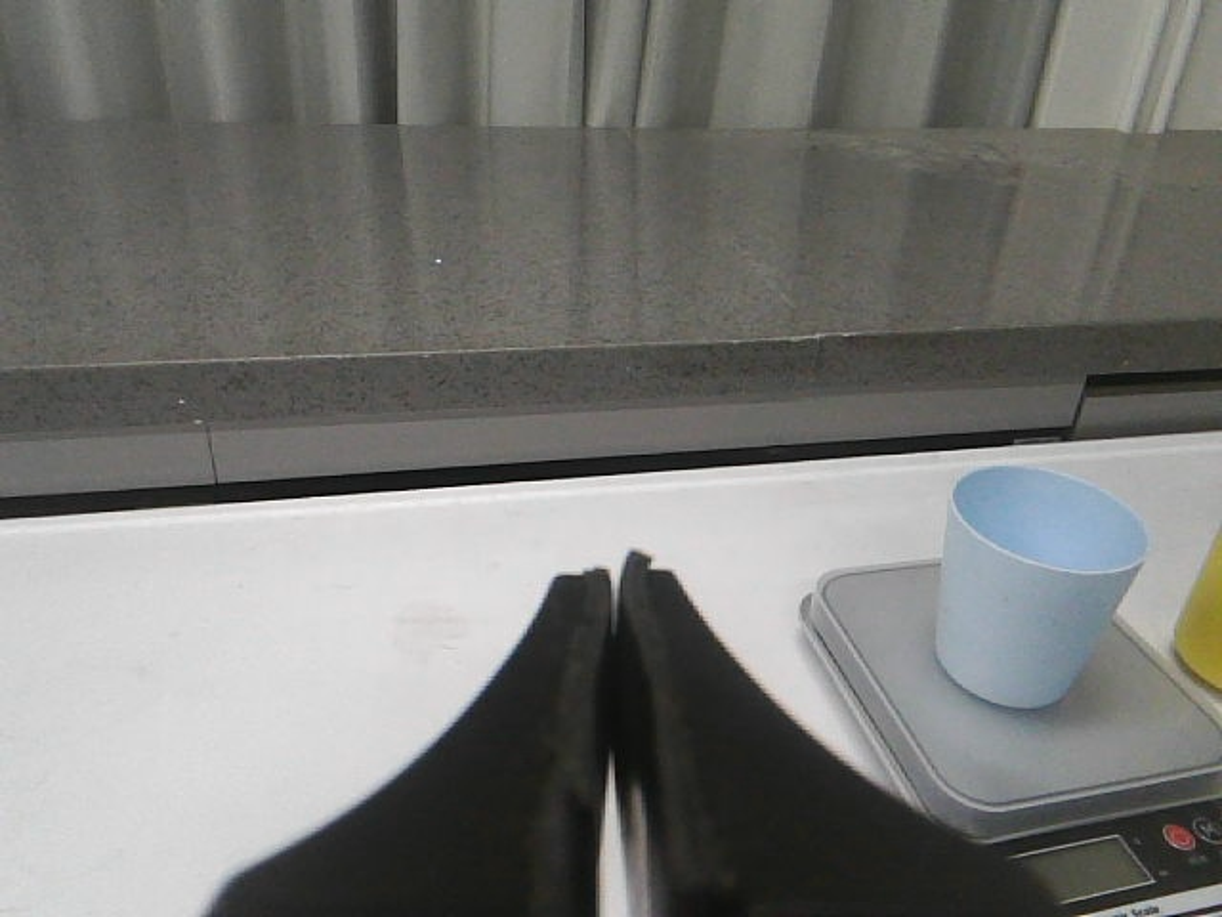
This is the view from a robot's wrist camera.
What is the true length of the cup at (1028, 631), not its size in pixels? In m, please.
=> 0.100m.
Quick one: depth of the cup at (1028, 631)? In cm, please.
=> 37.2cm.
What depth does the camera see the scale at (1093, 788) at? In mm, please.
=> 366mm.
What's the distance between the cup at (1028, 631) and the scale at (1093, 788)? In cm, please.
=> 6.3cm.
